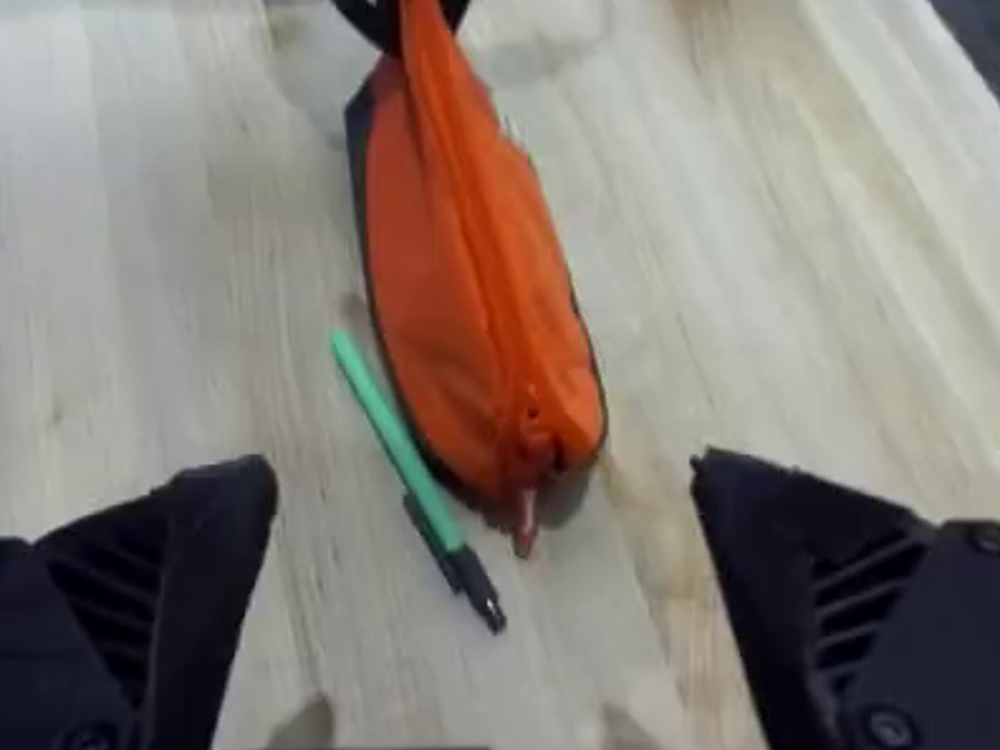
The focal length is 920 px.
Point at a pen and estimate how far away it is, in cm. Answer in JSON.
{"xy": [425, 501], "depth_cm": 36.8}
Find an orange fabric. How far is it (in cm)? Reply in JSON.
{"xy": [486, 344], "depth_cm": 32.0}
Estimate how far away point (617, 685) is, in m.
0.352
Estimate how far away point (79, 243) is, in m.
0.412
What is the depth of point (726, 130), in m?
0.501
